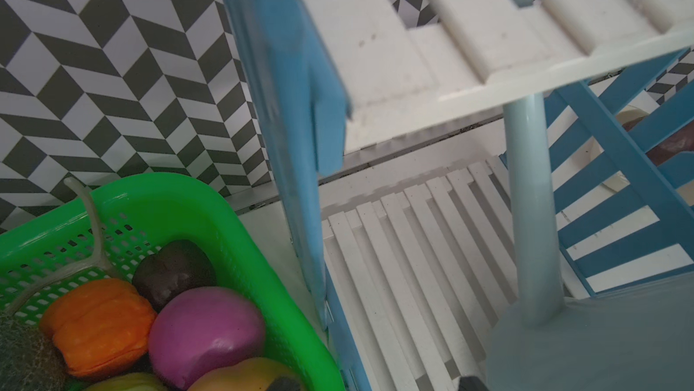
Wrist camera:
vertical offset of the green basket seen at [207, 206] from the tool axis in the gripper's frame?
down 25 millimetres

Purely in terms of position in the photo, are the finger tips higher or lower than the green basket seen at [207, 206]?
lower

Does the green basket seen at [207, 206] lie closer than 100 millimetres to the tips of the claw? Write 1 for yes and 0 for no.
0

